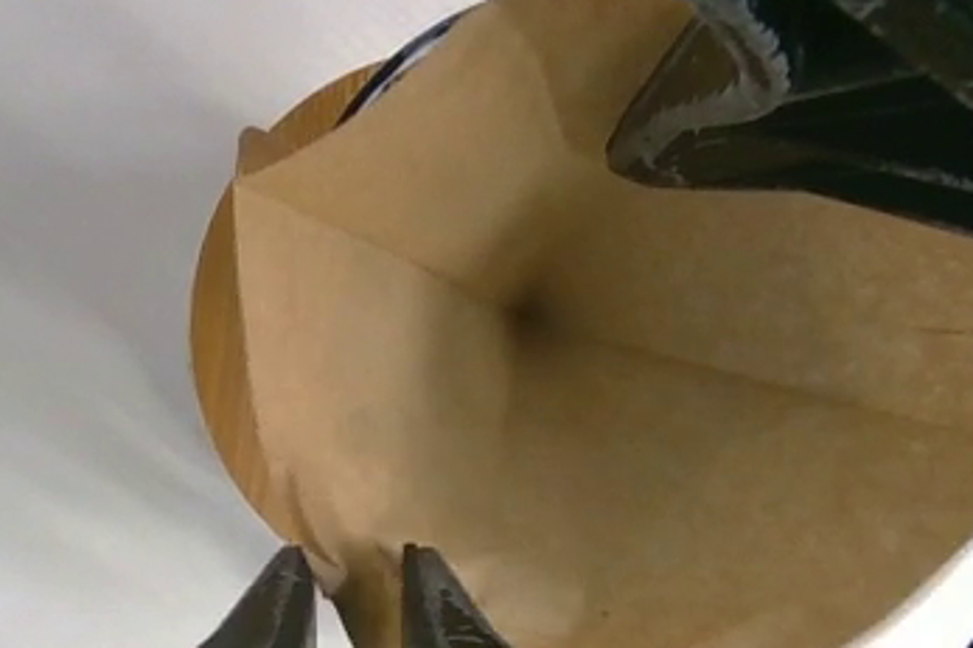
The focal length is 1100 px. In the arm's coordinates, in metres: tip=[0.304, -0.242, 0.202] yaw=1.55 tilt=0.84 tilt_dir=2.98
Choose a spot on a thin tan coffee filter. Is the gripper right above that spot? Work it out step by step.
Thin tan coffee filter: at (691, 427)
Where the gripper would land: (354, 568)
Offset right in the picture ≈ 0.055 m
Offset up in the picture ≈ 0.017 m
Picture right, in the arm's axes = (cos(yaw), sin(yaw)) = (cos(1.55), sin(1.55)) = (0.021, 1.000)
Picture up, in the arm's axes = (-sin(yaw), cos(yaw)) = (-1.000, 0.021)
Move = offset right × picture right + offset up × picture up = 0.055 × (0.021, 1.000) + 0.017 × (-1.000, 0.021) = (-0.016, 0.055) m
Target = tip + move = (0.304, -0.242) + (-0.016, 0.055) = (0.288, -0.187) m
Length of the move = √((-0.016)² + 0.055²) = 0.057 m
Lined up (within 0.02 m)? 0.057 ≥ 0.02, so no
